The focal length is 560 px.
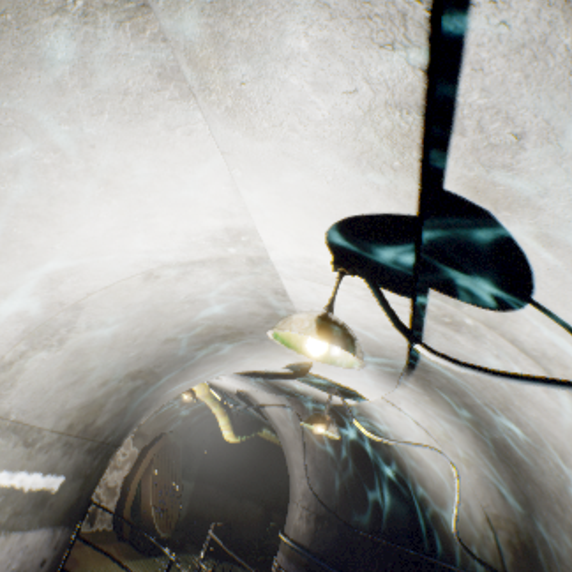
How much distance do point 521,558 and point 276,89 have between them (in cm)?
526

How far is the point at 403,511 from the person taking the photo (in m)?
8.09

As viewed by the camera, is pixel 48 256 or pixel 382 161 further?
pixel 48 256

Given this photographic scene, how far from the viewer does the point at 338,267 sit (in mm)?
2898

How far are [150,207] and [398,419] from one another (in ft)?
15.9

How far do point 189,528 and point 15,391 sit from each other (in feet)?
56.0

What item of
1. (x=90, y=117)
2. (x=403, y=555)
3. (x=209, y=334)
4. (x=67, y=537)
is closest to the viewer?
(x=90, y=117)

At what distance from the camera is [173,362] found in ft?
17.8

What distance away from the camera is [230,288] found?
13.7 feet

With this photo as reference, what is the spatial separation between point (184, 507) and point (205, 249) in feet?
56.5

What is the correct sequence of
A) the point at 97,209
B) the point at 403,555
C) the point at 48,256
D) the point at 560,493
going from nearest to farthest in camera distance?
the point at 97,209 → the point at 48,256 → the point at 560,493 → the point at 403,555

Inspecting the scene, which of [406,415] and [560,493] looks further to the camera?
[406,415]

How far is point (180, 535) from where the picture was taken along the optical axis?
1873cm

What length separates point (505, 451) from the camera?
4.85 m

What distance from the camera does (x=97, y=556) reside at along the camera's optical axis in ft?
42.6

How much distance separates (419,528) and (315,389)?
7.70ft

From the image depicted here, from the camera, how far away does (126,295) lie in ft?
12.8

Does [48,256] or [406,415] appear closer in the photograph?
[48,256]

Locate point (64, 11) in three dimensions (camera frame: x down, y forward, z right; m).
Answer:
(-0.93, 1.79, -0.75)

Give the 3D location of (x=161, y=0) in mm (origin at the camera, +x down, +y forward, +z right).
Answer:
(-836, 1587, -368)

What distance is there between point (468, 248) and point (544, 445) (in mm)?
2032

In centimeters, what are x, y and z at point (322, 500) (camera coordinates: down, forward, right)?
(358, 979, 54)

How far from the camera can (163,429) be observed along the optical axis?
15.2 meters
